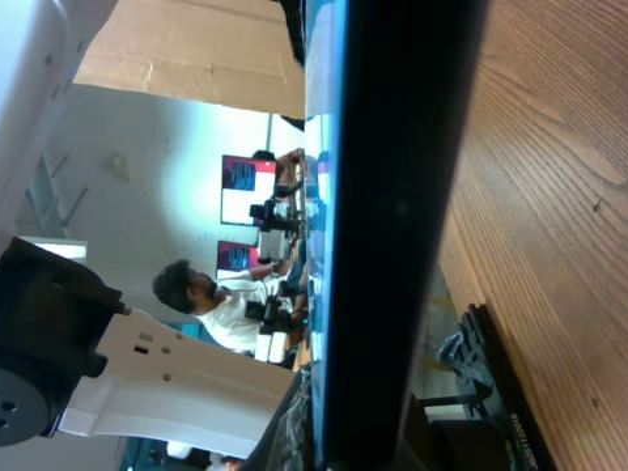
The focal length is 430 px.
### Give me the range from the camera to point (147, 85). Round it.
80 cm

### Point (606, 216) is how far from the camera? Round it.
30 cm

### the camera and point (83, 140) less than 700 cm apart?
yes

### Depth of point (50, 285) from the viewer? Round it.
26 cm

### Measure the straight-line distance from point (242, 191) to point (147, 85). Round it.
296 cm

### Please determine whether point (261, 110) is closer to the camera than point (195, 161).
yes

